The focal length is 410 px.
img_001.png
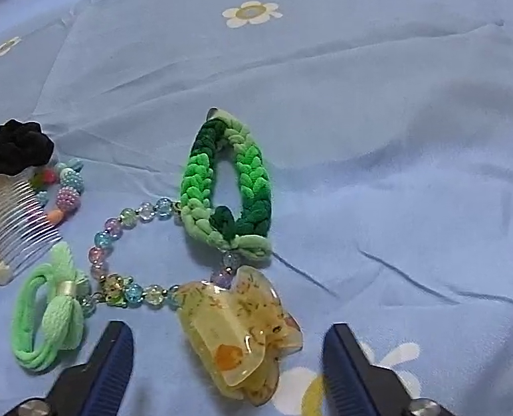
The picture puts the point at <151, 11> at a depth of 14 inches.
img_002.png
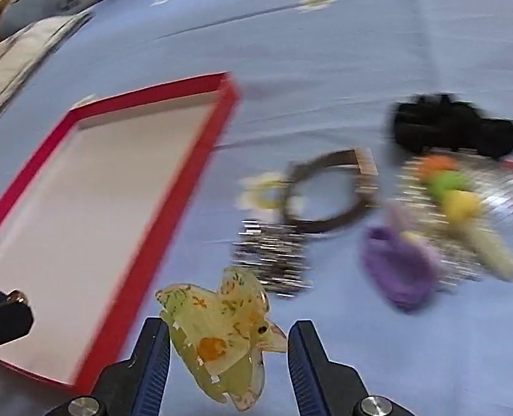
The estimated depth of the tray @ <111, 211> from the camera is 12 inches.
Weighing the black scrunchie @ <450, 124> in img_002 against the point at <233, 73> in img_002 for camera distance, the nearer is the black scrunchie @ <450, 124> in img_002.
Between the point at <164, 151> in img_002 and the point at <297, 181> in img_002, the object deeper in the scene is the point at <164, 151> in img_002.
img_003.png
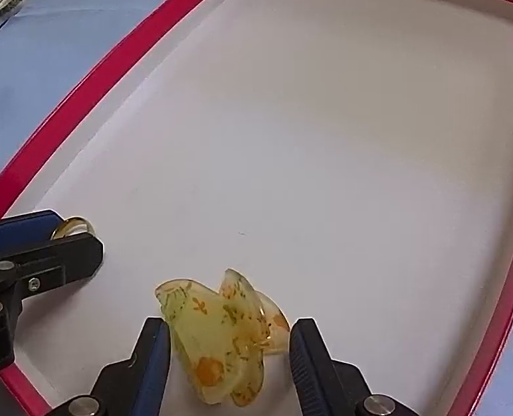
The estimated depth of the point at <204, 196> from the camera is 7 inches.
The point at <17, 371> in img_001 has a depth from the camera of 6 inches.
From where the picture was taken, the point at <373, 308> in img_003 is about 5 inches away.
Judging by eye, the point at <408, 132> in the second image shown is 9 inches from the camera.
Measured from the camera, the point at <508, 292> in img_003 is 4 inches away.
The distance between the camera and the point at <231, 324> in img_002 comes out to 5 inches.
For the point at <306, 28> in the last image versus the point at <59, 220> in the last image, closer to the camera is the point at <59, 220> in the last image.
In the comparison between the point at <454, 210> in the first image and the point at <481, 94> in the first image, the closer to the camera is the point at <454, 210> in the first image.
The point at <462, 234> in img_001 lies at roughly 6 inches from the camera.
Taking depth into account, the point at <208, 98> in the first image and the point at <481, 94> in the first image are 6 inches apart.
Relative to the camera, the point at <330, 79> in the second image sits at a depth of 13 inches.
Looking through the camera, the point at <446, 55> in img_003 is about 7 inches away.
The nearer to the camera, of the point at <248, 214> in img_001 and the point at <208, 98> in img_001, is the point at <248, 214> in img_001.
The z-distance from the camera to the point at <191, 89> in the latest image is 8 inches.
